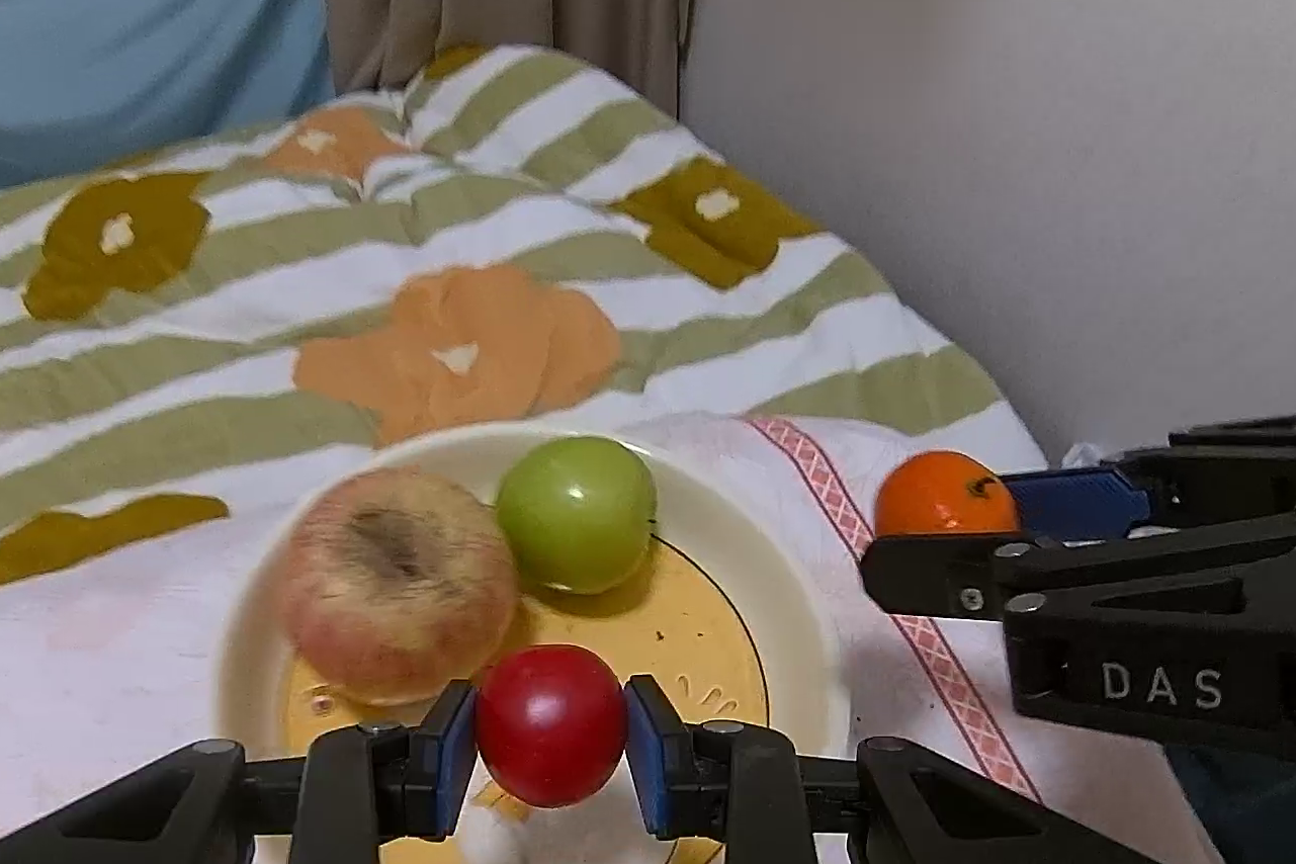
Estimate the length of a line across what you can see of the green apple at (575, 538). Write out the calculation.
Actual size ≈ 5.3 cm
Edge pixels: (575, 436), (575, 595)
Size in pixels = 595 - 436 = 159 px
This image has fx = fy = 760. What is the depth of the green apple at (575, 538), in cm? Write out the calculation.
Depth = focal length × actual size / size in pixels = 760 × 5.3 / 159 = 25.3 cm
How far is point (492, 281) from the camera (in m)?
0.693
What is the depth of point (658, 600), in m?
0.269
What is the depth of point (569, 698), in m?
0.139
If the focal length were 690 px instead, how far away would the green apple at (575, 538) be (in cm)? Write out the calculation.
Depth = focal length × actual size / size in pixels = 690 × 5.3 / 159 = 23.0 cm
